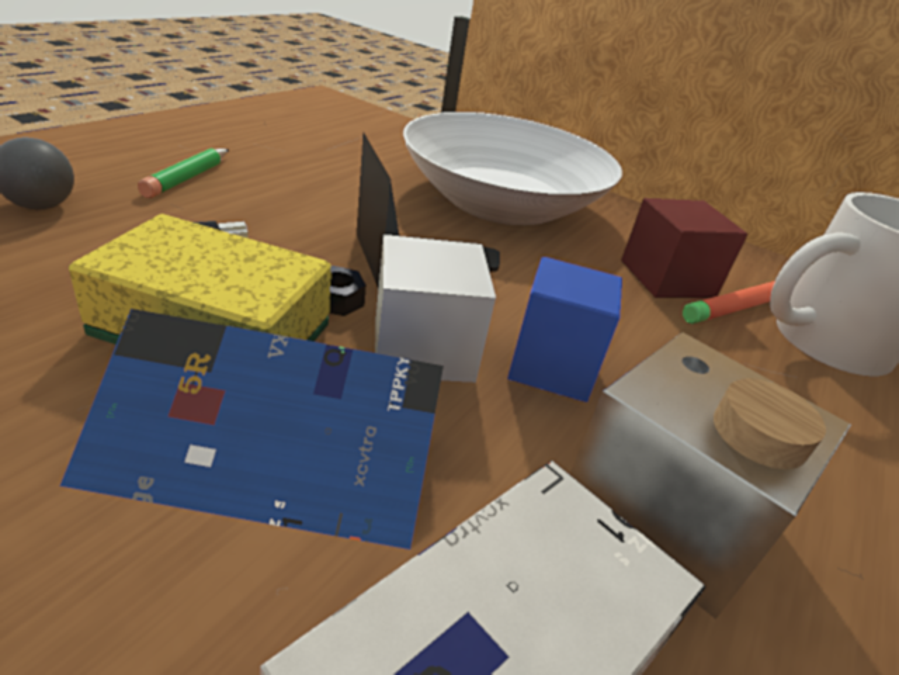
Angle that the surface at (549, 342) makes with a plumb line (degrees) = 0
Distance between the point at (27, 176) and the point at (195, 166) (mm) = 107
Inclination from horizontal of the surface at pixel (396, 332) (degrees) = 90
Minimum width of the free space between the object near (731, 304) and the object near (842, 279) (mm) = 8
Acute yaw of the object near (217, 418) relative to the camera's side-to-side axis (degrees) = 6
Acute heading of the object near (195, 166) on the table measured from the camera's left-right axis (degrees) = 73
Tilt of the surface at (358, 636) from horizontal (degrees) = 0
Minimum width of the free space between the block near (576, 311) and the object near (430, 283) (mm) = 15
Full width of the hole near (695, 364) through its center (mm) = 10
